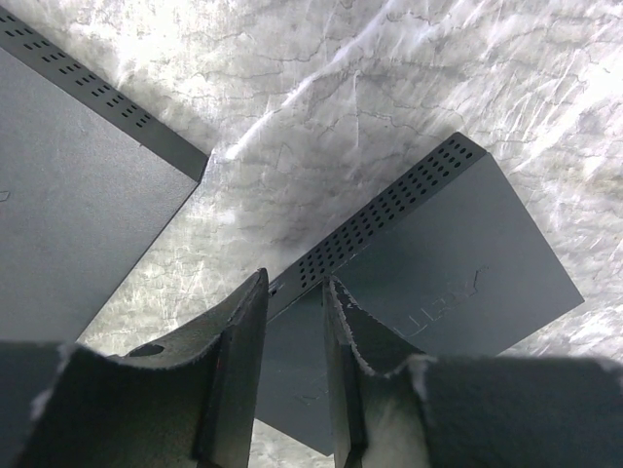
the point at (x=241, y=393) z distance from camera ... 10 cm.
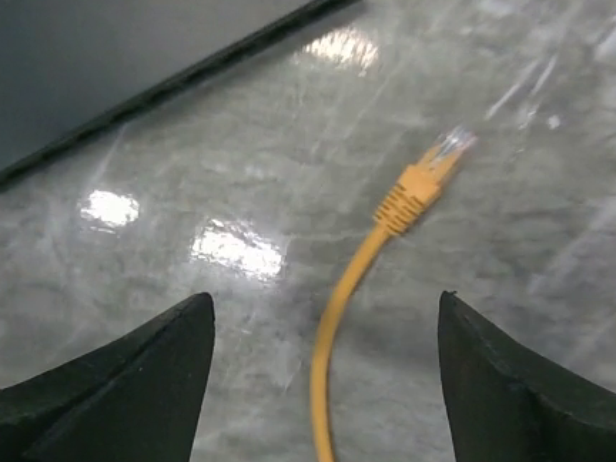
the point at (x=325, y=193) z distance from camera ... 20 cm.
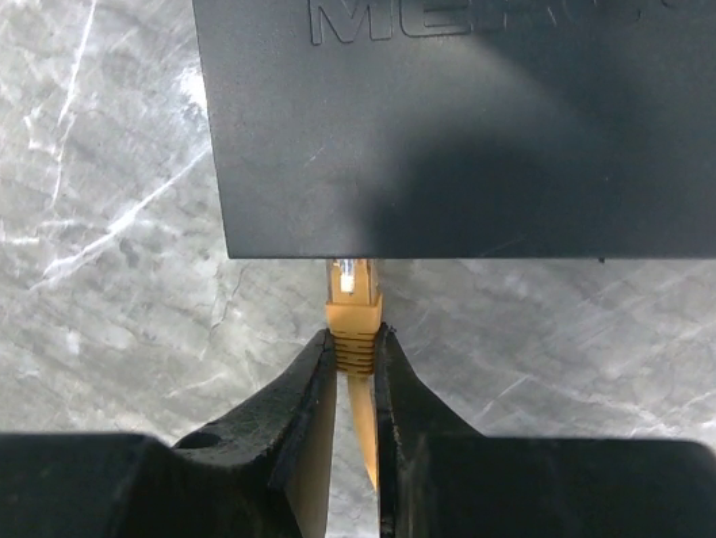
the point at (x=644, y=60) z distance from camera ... 9 cm.
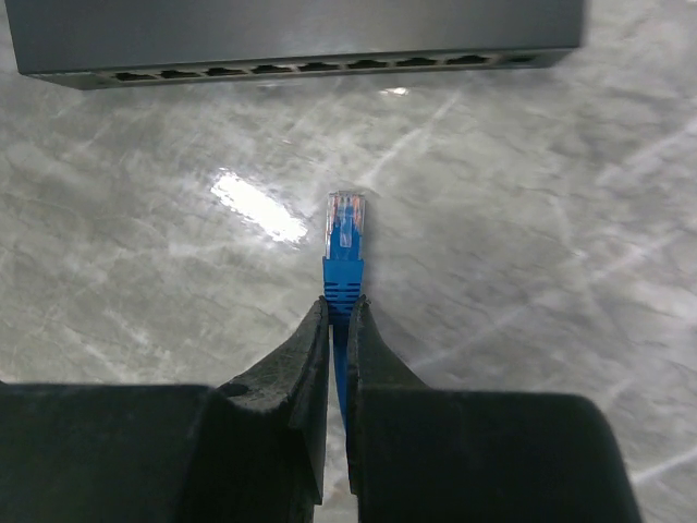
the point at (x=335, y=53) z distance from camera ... 12 cm.
